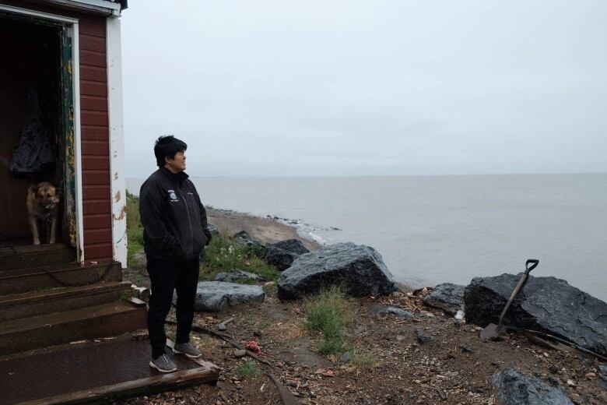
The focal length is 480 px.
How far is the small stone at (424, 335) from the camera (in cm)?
630.9
